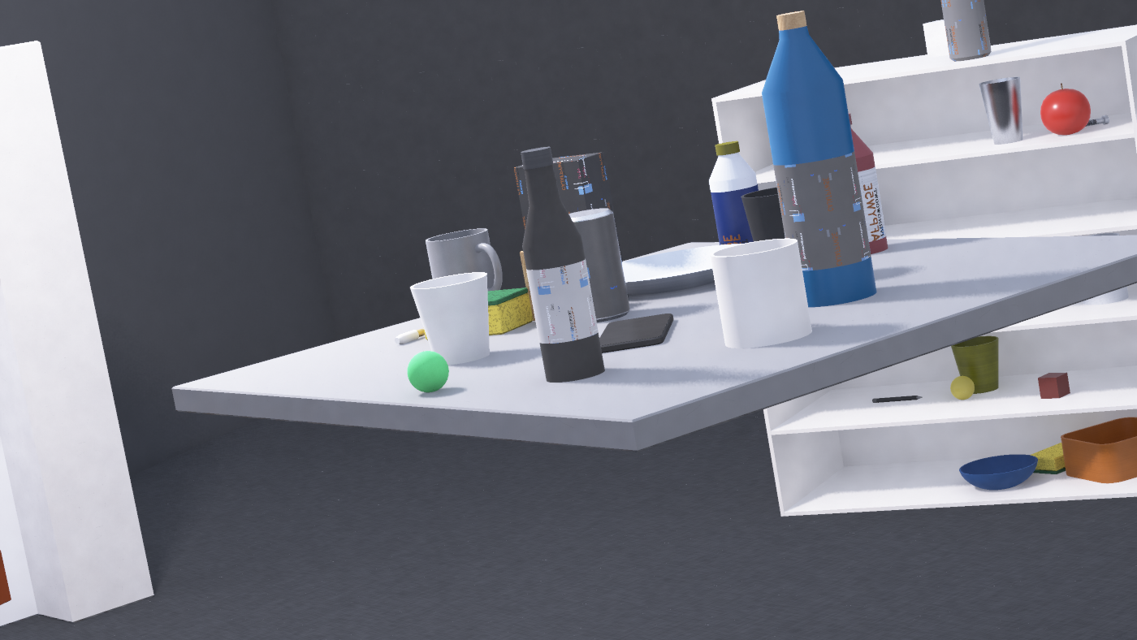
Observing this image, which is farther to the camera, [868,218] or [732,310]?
[868,218]

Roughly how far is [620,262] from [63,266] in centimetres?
205.4

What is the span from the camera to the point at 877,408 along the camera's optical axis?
455.1 cm

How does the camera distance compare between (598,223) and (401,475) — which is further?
(401,475)

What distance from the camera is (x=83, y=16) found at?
6072mm

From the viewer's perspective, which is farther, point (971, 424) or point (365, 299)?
point (365, 299)

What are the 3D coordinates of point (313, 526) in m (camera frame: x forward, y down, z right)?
(5.155, 0.422, -0.520)

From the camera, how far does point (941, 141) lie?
14.801 ft

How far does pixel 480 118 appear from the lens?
259.56 inches

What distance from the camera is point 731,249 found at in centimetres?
258.0

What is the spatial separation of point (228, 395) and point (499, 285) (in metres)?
0.41

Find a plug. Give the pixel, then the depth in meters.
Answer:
(409, 336), 2.957 meters

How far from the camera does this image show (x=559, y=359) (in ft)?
8.23

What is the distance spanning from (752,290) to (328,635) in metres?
1.95

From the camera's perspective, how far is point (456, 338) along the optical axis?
107.58 inches

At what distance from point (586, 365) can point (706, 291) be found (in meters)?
0.46

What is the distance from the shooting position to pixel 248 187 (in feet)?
21.75

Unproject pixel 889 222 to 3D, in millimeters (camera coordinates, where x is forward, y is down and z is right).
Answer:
(4676, -180, 595)

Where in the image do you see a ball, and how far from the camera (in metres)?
(428,371), 2.568 metres
